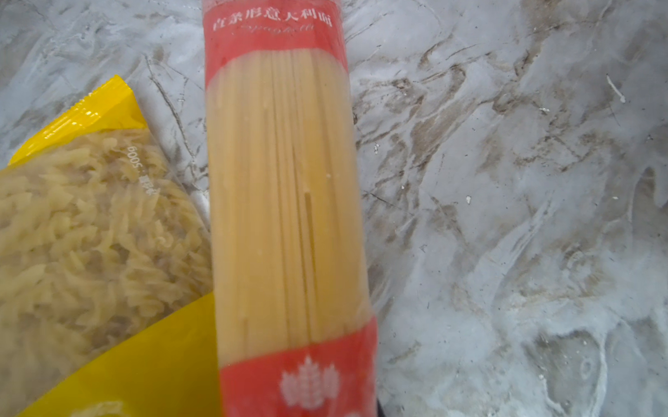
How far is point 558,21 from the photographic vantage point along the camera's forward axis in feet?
0.625

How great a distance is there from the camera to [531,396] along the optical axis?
13.3cm

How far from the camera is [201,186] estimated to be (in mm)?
171

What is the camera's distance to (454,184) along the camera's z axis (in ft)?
0.536

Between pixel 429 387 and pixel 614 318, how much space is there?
0.098m

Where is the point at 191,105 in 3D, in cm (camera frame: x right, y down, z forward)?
(-9.8, -6.5, 18.8)

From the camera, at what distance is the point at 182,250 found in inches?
5.64

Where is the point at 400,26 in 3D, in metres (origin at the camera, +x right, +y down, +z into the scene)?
(0.045, -0.116, 0.196)

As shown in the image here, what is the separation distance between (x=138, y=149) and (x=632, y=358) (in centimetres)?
27.7

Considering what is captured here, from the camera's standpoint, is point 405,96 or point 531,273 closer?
point 531,273

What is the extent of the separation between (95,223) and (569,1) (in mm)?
310

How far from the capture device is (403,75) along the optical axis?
0.185 meters

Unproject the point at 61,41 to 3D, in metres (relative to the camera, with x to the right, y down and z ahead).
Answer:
(-0.209, -0.120, 0.210)

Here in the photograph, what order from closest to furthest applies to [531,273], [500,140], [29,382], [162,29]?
[29,382] → [531,273] → [500,140] → [162,29]

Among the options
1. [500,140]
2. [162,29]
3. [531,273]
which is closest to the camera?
[531,273]

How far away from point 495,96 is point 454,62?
0.110 feet

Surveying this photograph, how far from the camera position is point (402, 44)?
192mm

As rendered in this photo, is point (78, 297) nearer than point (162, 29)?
Yes

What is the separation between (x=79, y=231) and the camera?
0.130m

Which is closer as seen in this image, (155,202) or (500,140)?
(155,202)

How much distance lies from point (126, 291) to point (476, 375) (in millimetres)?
172

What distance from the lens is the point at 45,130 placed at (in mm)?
158

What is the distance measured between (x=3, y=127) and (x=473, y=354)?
0.334 m
